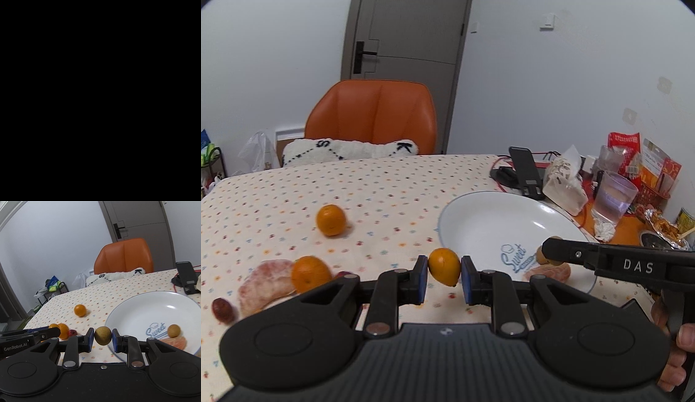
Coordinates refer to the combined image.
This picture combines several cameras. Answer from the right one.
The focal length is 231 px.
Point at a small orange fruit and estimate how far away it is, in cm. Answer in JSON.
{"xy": [444, 267], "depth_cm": 14.8}
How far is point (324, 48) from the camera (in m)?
1.09
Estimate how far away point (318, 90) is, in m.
1.25
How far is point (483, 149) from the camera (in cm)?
146.4
